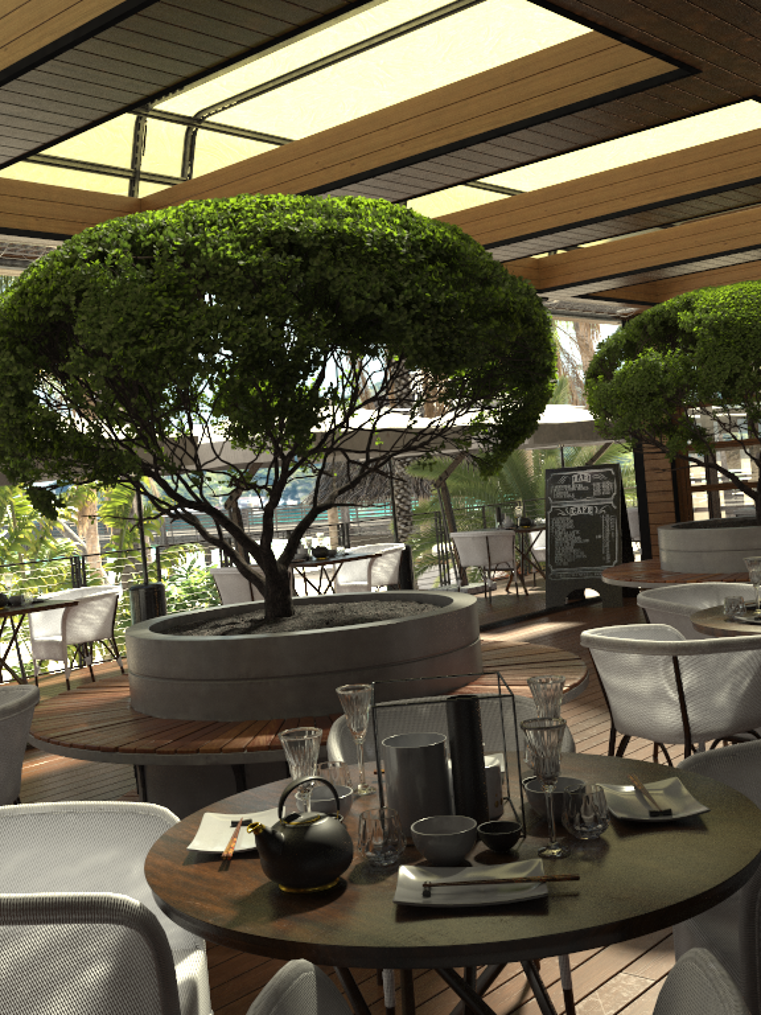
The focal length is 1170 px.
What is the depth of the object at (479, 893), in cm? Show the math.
Endpoints: (394, 894), (548, 887)
Physical size ≈ 24.7 cm
Size in pixels = sqrt((548 - 394)^2 + (894 - 887)^2) = 154 px
Depth = focal length * physical size / size in pixels = 1170 * 24.7 / 154 = 187.7 cm
